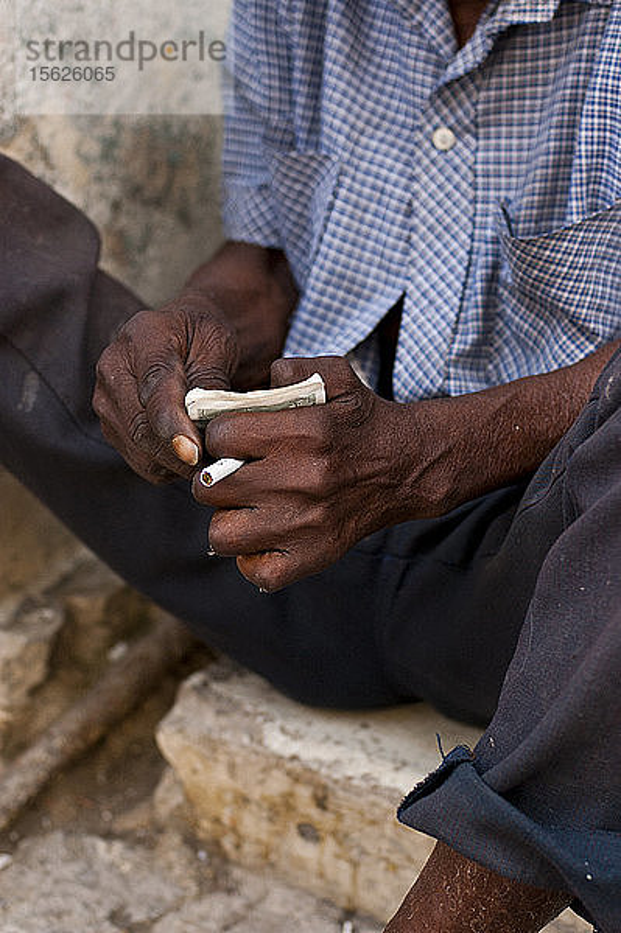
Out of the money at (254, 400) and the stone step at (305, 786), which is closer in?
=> money
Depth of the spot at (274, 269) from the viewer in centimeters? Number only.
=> 116.8
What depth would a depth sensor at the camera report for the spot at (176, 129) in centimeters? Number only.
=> 126.9
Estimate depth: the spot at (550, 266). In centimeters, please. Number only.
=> 99.0
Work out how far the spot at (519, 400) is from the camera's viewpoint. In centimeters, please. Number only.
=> 92.7
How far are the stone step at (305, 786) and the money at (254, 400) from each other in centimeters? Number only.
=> 29.1
